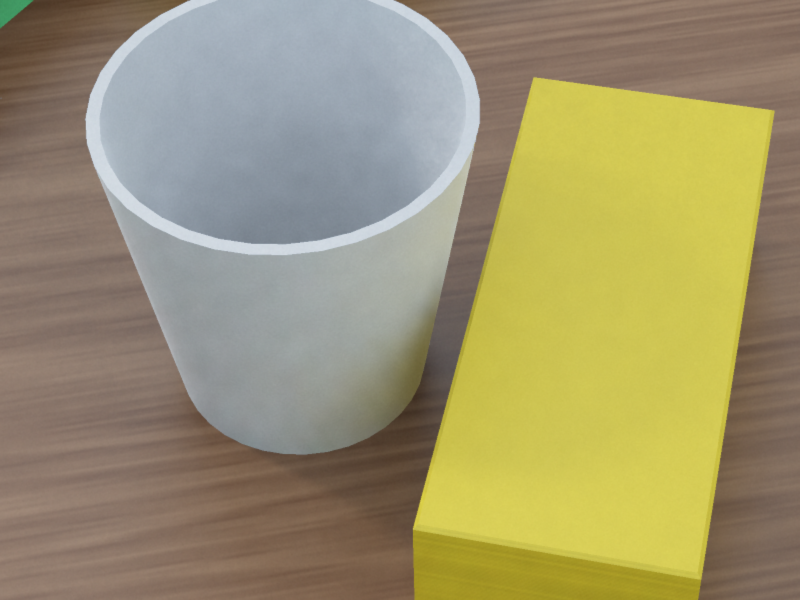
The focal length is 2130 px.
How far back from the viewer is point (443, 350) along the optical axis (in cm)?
53.6

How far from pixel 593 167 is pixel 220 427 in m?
0.11

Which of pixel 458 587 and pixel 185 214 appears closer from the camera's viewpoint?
pixel 458 587

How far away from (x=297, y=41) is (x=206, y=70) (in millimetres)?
23

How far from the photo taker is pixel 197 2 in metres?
0.49

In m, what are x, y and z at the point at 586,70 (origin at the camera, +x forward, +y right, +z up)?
(0.603, 0.053, 0.065)

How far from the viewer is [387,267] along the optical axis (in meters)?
0.46

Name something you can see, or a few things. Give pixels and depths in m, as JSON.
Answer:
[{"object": "cup", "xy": [289, 169], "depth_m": 0.530}]

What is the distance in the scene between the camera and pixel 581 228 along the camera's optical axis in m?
0.50

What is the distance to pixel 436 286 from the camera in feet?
1.61

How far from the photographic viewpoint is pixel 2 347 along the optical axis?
1.769 ft

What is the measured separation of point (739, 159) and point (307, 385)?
0.12 meters

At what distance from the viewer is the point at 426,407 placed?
52.4cm

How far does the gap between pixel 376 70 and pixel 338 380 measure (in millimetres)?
75

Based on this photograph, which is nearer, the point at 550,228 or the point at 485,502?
the point at 485,502

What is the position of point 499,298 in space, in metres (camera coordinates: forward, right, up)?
(0.486, 0.023, 0.000)

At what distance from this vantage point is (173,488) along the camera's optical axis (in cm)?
50.9

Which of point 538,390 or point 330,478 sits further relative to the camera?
point 330,478
